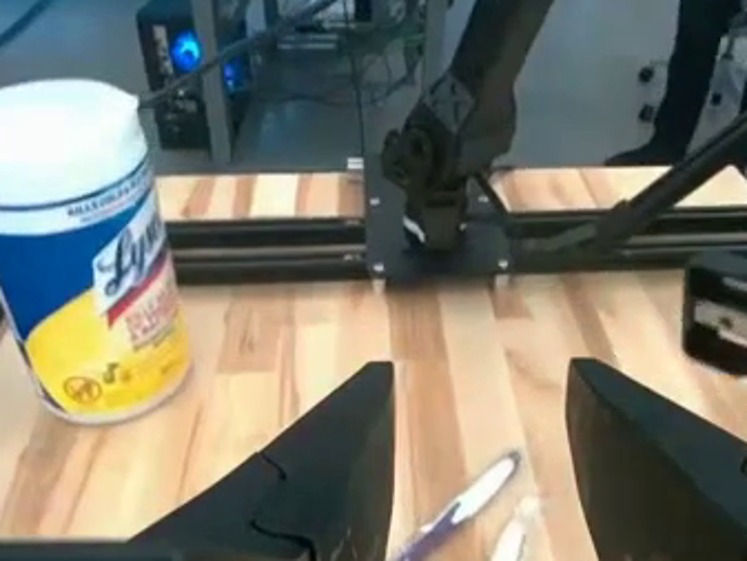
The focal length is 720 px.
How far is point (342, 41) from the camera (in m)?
2.973
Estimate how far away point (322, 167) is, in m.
2.323
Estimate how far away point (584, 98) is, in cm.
300.6
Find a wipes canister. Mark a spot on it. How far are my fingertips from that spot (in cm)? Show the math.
Where the fingertips would meet: at (490, 374), depth ≈ 11.0 cm
Wipes canister: at (47, 145), depth ≈ 39.1 cm
Ahead = object depth - fingertip depth = 39.1 - 11.0 = 28.1 cm
Right of the fingertips ≈ -21.6 cm
Down from the fingertips ≈ -7.6 cm
Straight-line distance = sqrt(ahead^2 + right^2 + down^2) = sqrt(28.1^2 + (-21.6)^2 + (-7.6)^2) = 36.2 cm
